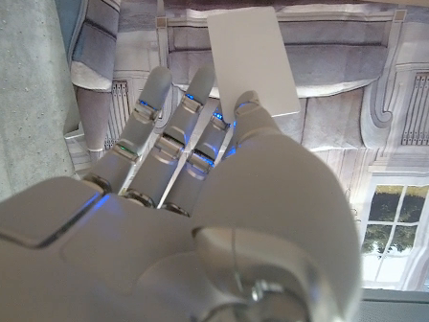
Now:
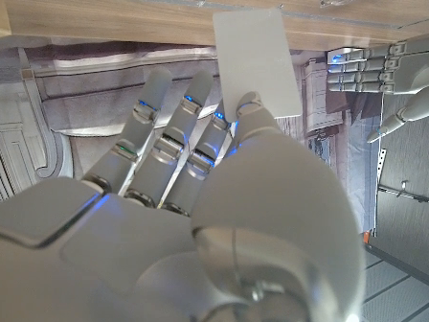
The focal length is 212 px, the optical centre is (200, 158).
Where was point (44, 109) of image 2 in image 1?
[169, 61]
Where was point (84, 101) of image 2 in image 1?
[205, 57]
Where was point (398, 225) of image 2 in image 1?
out of view
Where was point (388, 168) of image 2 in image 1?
out of view
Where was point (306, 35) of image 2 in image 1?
out of view
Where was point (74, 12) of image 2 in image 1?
out of view
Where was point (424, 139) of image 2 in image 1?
out of view
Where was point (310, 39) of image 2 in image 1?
out of view
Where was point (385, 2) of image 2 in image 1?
out of view
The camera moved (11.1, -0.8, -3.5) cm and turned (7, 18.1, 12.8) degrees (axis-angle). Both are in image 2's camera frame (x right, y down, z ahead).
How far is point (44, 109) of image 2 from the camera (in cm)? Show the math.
Same point in image 1: (169, 61)
Lens distortion: small, but non-square pixels can throw off triangulation
Estimated depth ≈ 55.1 cm
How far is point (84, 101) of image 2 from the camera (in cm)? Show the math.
Same point in image 1: (205, 57)
Lens distortion: small, but non-square pixels can throw off triangulation
Estimated depth ≈ 59.3 cm
